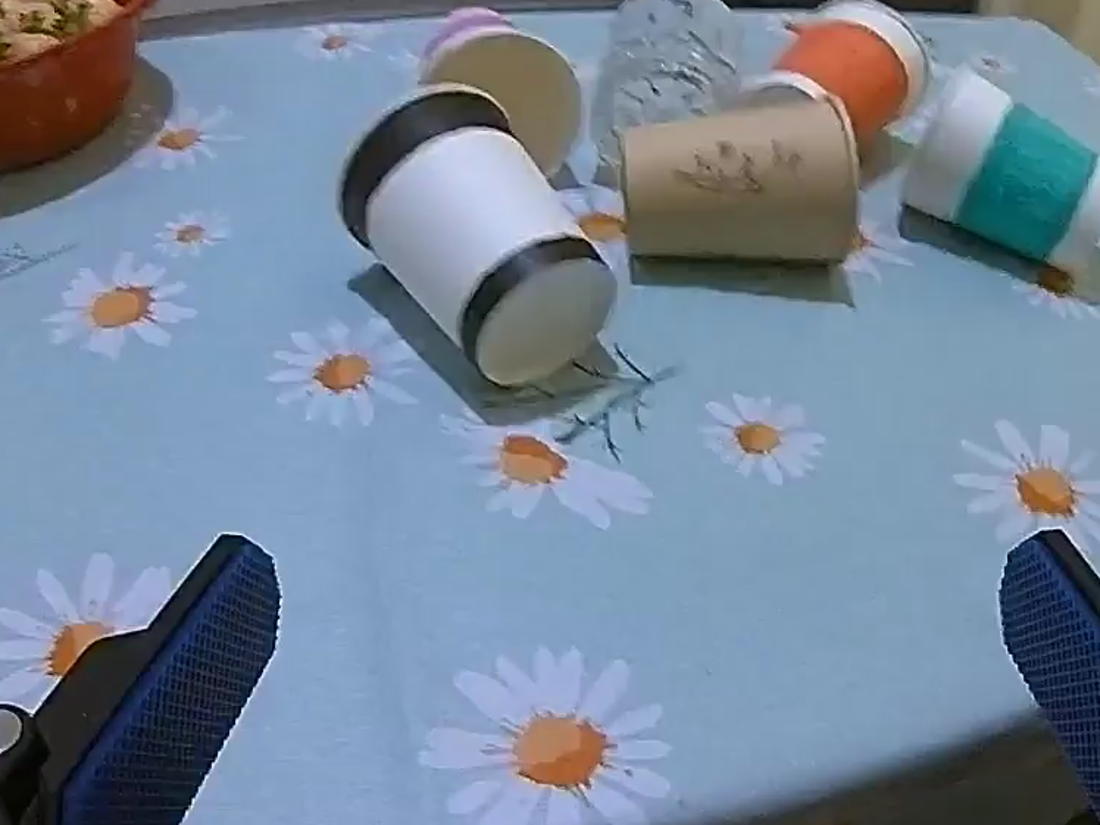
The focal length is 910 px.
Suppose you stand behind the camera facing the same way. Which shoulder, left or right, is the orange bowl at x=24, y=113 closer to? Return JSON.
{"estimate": "left"}

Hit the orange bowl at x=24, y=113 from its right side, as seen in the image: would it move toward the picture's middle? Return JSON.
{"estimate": "no"}

